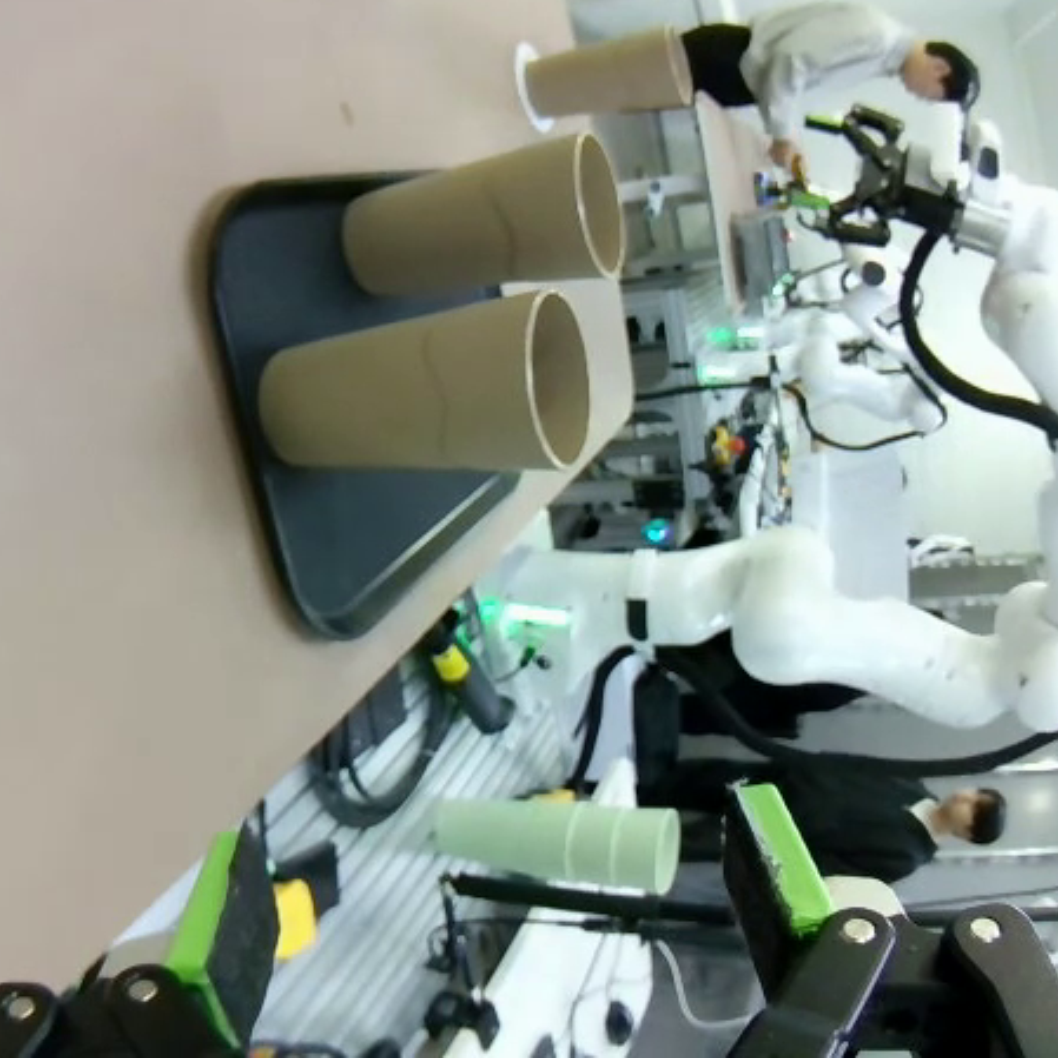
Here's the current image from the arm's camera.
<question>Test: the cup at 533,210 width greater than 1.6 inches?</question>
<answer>yes</answer>
